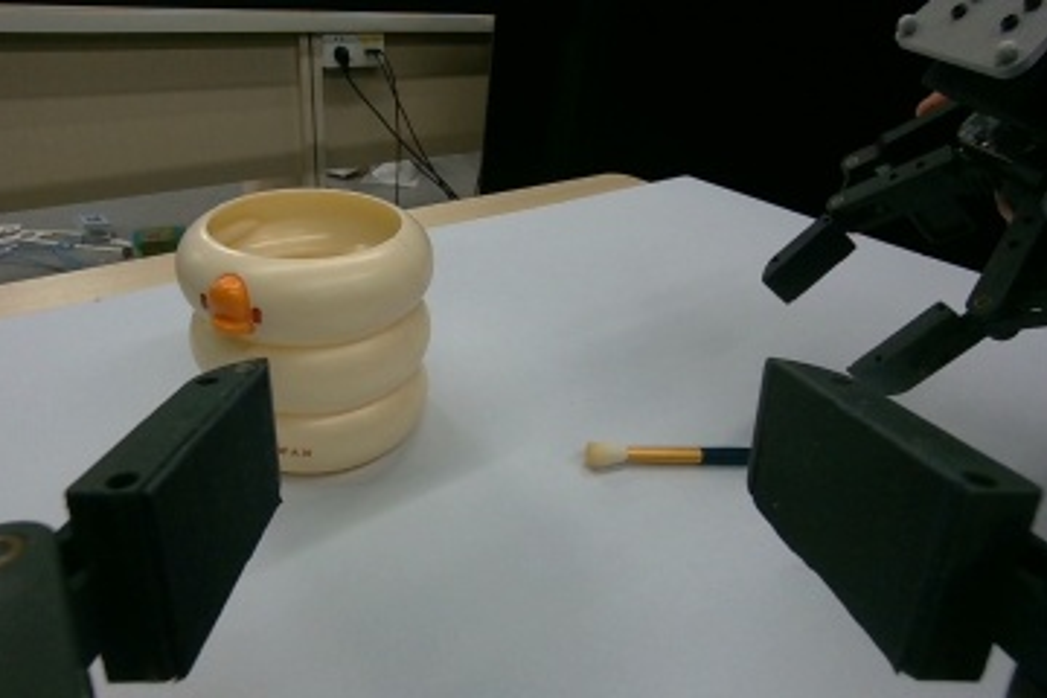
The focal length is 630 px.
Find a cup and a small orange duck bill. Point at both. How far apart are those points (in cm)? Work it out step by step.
Cup: at (303, 341), depth ≈ 22.7 cm
Small orange duck bill: at (231, 303), depth ≈ 21.5 cm
Offset in the image plane ≈ 2.5 cm
Depth offset = 22.7 - 21.5 = 1.2 cm
Distance = sqrt(offset in the image plane^2 + depth offset^2) = sqrt(2.5^2 + 1.2^2) = 2.8 cm
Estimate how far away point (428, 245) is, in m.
0.263
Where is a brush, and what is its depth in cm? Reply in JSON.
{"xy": [661, 455], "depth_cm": 28.6}
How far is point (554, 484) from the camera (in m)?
0.275
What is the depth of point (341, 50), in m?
1.556
